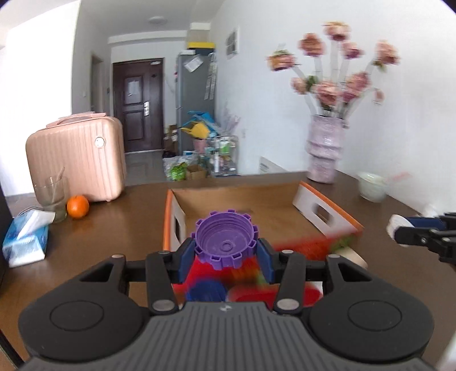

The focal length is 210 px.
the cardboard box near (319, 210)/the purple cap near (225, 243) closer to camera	The purple cap
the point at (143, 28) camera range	2999 millimeters
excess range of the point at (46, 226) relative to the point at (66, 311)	300 millimeters
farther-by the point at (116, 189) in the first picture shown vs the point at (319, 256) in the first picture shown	220 millimeters
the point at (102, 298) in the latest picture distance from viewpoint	55 millimeters
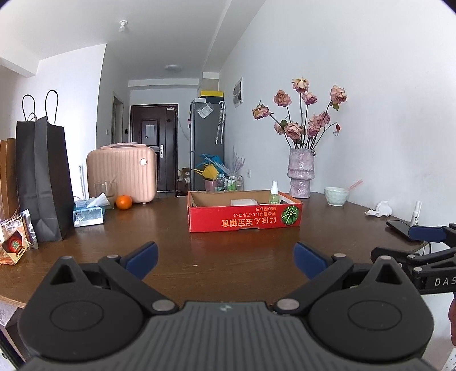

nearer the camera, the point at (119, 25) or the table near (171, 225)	The table near (171, 225)
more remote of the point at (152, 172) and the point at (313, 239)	The point at (152, 172)
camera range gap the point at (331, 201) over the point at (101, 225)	273 millimeters
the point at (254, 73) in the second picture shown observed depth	2046 millimeters
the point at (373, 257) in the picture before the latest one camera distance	339 millimeters
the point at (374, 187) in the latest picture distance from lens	758 millimeters
